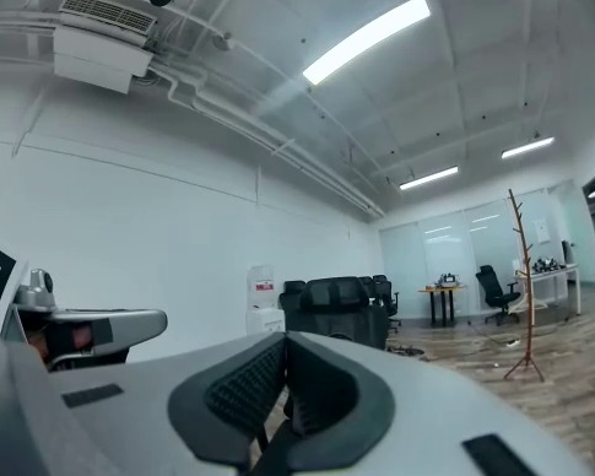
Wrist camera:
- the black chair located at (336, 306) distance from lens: 91.1 cm
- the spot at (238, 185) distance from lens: 211.6 cm
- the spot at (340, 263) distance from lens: 335.1 cm
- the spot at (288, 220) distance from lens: 261.6 cm
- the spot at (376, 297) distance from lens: 336.7 cm
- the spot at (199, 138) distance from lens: 184.4 cm
